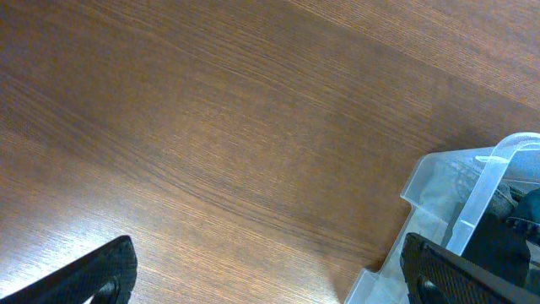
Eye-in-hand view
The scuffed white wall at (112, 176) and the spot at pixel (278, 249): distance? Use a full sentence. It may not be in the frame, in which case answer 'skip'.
skip
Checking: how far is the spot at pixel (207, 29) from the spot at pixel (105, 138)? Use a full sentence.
The distance from the spot at pixel (207, 29) to the spot at pixel (105, 138) is 18.6 cm.
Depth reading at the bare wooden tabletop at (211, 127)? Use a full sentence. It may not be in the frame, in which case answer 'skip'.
The distance between the lens and the bare wooden tabletop at (211, 127) is 34.3 cm.
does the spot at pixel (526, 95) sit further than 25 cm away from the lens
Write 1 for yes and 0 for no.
1
